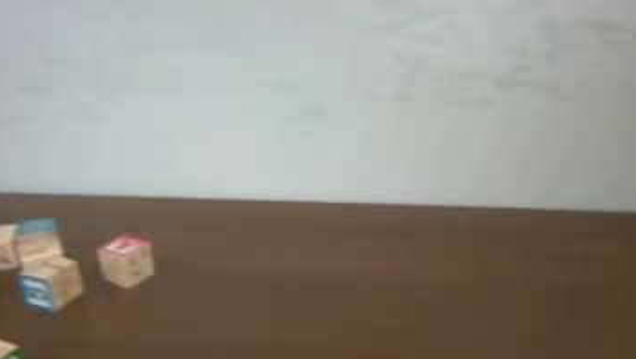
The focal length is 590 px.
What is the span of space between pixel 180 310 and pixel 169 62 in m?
0.275

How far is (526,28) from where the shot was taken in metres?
0.557

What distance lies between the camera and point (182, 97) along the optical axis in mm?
639

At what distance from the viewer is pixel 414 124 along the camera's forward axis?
0.611 meters

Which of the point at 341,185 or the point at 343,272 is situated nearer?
the point at 343,272

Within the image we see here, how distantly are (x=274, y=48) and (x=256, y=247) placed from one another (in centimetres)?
19.9

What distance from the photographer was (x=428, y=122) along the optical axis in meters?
0.608

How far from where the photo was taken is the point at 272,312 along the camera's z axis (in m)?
0.461

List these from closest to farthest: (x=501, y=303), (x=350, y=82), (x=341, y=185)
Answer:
(x=501, y=303), (x=350, y=82), (x=341, y=185)

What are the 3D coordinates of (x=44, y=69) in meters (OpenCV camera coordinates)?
(-0.285, -0.113, 0.650)

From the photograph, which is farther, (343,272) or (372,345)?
(343,272)

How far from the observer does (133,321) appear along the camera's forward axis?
45.6cm

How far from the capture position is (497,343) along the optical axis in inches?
16.14

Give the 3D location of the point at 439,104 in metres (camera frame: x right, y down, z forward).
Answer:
(0.125, -0.076, 0.598)

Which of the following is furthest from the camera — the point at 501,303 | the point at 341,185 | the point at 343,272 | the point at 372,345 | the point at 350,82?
the point at 341,185

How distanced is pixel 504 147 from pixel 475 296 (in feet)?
0.651

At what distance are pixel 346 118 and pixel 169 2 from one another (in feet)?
0.679

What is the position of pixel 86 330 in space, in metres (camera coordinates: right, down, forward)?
(-0.173, 0.114, 0.448)

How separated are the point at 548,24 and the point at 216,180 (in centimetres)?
38.1

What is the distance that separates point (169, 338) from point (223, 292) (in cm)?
6.7

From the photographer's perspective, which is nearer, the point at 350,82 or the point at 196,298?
the point at 196,298

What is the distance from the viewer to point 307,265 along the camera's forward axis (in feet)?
1.732

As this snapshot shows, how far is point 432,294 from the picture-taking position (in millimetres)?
477
